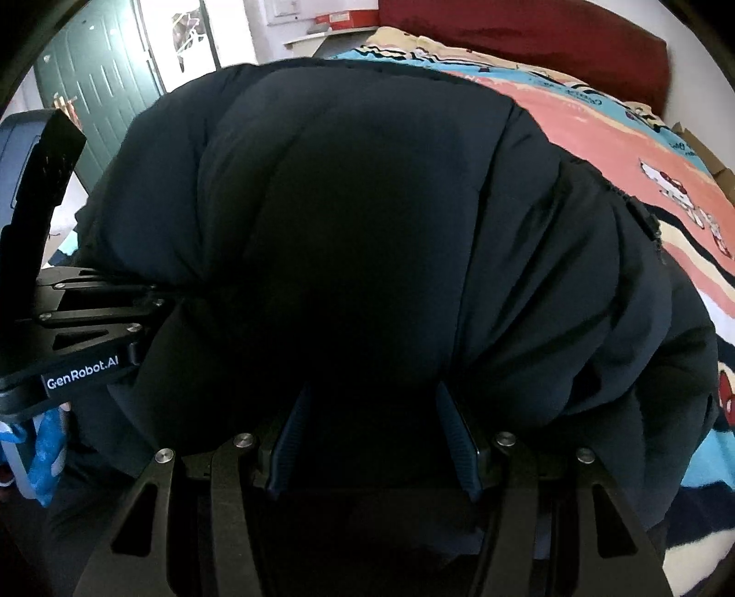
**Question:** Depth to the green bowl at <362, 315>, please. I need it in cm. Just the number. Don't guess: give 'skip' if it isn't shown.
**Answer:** skip

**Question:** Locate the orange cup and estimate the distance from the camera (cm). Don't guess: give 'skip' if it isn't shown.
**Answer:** skip

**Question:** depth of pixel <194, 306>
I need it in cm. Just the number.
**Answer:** 10.4

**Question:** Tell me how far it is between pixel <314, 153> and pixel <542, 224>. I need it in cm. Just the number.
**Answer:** 9.3

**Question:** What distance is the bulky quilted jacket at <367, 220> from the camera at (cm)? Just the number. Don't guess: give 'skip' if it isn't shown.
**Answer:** 9.8

